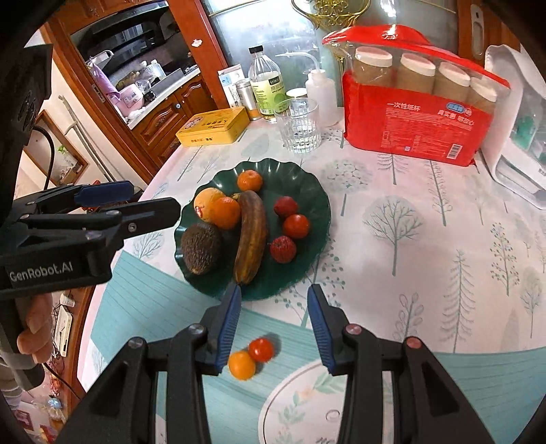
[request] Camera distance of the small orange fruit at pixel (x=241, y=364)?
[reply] Its depth is about 7.8in.
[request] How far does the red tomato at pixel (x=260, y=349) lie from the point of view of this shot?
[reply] About 8.2in from the camera.
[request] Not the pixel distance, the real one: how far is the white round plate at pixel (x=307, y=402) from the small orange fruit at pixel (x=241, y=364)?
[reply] Approximately 3.6in.
